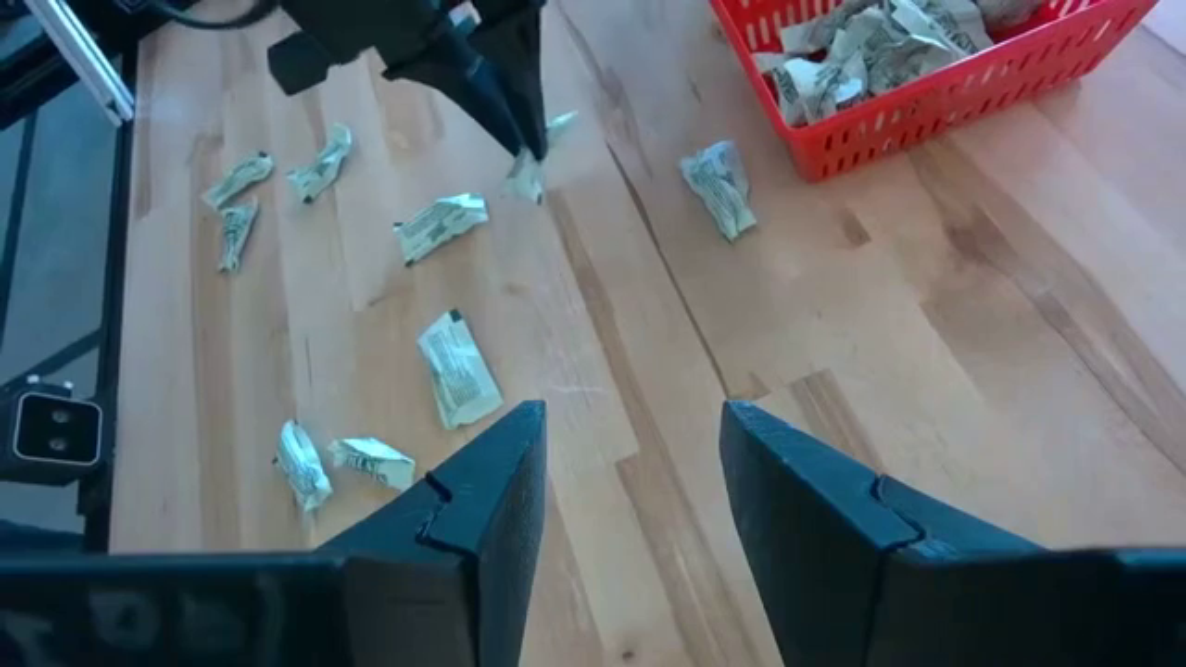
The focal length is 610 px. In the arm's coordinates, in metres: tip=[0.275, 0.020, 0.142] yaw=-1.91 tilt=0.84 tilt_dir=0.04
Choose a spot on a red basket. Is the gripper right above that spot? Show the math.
Red basket: pixel (1051, 49)
Going straight down, the gripper lands at: (763, 519)
Gap right in the picture ≈ 0.130 m
Gap up in the picture ≈ 0.164 m
Picture right, in the arm's axes = (cos(yaw), sin(yaw)) = (cos(-1.91), sin(-1.91)) = (-0.333, -0.943)
Picture up, in the arm's axes = (-sin(yaw), cos(yaw)) = (0.943, -0.333)
Move = gap right × picture right + gap up × picture up = 0.130 × (-0.333, -0.943) + 0.164 × (0.943, -0.333) = (0.111, -0.177) m
Goal = tip + move = (0.275, 0.020) + (0.111, -0.177) = (0.386, -0.157) m
Length of the move = √(0.111² + (-0.177)²) = 0.209 m
Lined up (within 0.02 m)? 0.209 ≥ 0.02, so no
